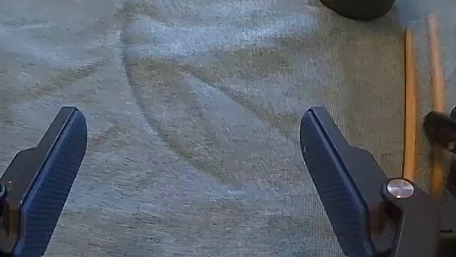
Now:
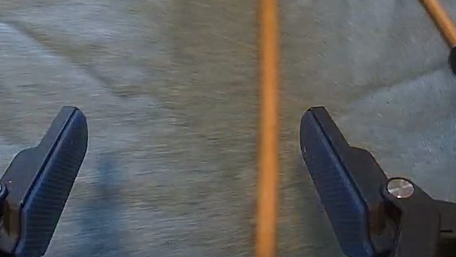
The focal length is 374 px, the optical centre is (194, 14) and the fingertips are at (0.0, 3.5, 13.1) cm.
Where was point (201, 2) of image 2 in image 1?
[365, 92]
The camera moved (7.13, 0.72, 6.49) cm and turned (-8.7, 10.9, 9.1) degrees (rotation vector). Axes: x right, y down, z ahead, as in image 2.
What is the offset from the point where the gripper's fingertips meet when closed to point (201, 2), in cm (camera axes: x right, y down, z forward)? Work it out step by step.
Match in image 1: (365, 92)
Lens distortion: too large to triangulate
Depth ≈ 19.2 cm
Right of the camera = (x − centre x) × depth / focal length = (201 − 194) × 19.2 / 374 = 0.4 cm
Down from the camera = (y − centre y) × depth / focal length = (2 − 14) × 19.2 / 374 = -0.6 cm
Offset = (right, down, depth) − fingertips = (0.4, -0.6, 19.2) − (0.0, 3.5, 13.1) = (0.4, -4.1, 6.1) cm
Between the fingers? no
